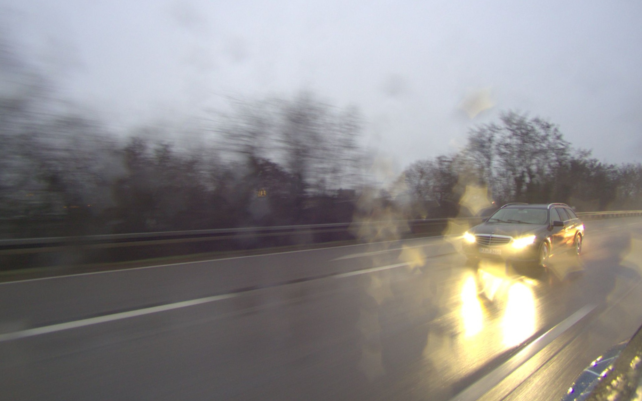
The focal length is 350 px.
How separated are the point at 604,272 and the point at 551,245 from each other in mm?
1109

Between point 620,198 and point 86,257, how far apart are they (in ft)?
201

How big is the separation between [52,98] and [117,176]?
9.36ft

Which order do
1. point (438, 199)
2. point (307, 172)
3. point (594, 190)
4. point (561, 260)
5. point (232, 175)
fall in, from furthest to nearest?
point (594, 190) > point (438, 199) > point (307, 172) > point (232, 175) > point (561, 260)

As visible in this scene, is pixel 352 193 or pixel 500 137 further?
pixel 500 137

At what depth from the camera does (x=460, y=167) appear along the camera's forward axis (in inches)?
1250

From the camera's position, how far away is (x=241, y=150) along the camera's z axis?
622 inches

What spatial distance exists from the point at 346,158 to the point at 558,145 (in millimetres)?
30820

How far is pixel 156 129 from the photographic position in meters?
12.6

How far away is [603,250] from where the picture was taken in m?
10.6

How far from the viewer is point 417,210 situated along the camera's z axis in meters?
21.7

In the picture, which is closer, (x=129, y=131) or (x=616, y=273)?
(x=616, y=273)

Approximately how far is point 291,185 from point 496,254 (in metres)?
9.44

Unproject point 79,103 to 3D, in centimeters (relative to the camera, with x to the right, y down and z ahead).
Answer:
(-743, -289, 1056)

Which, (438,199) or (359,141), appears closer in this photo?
(359,141)

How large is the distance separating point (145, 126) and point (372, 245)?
8.80 metres

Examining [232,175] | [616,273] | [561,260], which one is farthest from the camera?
[232,175]

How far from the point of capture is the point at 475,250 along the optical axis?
851 cm

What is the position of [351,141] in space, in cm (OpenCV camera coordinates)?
(150, -279, 1692)

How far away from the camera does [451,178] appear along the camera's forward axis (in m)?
28.5

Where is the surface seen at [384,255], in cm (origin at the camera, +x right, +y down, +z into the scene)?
(176, 147, 962)

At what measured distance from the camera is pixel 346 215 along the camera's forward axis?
17.5 m

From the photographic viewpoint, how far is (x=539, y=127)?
3185 cm
